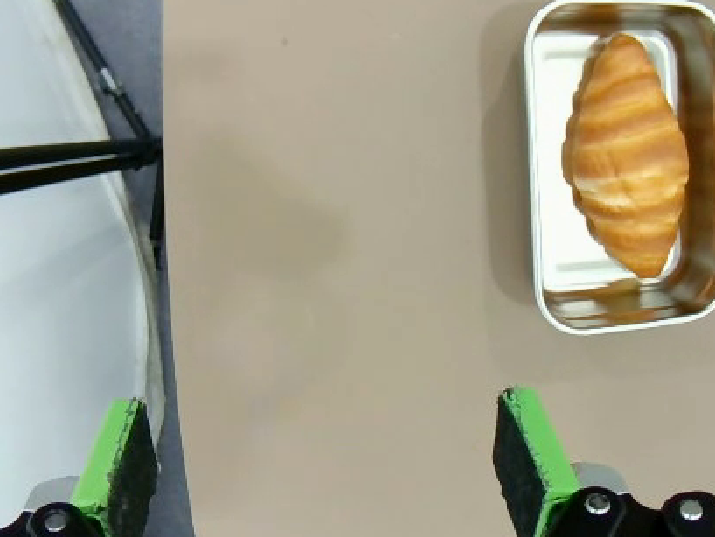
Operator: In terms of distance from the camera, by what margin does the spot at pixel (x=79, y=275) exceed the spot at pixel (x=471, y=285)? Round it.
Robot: approximately 60 cm
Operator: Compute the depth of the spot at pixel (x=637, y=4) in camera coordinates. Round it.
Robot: approximately 31 cm
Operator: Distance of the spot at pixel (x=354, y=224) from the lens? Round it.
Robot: approximately 38 cm
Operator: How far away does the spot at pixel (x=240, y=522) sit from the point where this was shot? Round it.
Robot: approximately 43 cm
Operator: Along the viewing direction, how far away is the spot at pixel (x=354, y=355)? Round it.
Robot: approximately 40 cm
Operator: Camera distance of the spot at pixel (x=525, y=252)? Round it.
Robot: approximately 39 cm
